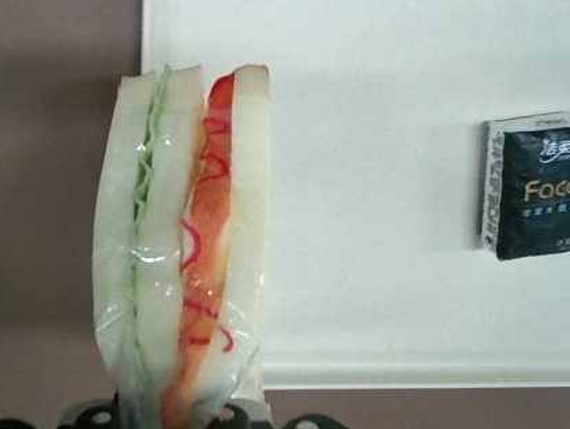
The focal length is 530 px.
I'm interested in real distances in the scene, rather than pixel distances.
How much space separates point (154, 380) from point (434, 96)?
0.768 ft

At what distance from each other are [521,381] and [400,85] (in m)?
0.23

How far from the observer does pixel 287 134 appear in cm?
28.7

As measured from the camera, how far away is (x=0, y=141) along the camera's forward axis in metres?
0.27

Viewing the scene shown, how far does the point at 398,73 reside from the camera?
286 mm

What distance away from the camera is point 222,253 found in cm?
12.5

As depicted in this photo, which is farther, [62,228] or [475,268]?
[475,268]

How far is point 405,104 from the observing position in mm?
294

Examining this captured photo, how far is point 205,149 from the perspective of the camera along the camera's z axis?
13.4cm

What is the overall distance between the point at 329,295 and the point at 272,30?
0.524 ft

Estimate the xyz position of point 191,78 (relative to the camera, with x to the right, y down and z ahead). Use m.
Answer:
(-0.026, -0.038, 0.143)

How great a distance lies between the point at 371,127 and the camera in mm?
295

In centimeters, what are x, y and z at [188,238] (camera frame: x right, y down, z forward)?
(-2.3, 0.5, 12.3)

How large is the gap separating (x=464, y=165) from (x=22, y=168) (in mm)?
248

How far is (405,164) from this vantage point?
30.7 centimetres

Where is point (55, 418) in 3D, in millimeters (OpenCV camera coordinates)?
(-146, 129, 333)

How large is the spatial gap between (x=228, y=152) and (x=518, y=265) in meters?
0.27

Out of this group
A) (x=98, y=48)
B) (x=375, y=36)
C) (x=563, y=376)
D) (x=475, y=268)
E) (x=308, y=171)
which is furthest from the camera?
(x=563, y=376)

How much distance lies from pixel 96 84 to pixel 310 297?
174 millimetres

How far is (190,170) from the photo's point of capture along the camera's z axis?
0.13 meters

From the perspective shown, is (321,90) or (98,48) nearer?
(98,48)

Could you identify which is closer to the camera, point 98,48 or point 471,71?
point 98,48

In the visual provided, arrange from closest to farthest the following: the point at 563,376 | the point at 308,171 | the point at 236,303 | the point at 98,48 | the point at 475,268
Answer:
the point at 236,303
the point at 98,48
the point at 308,171
the point at 475,268
the point at 563,376
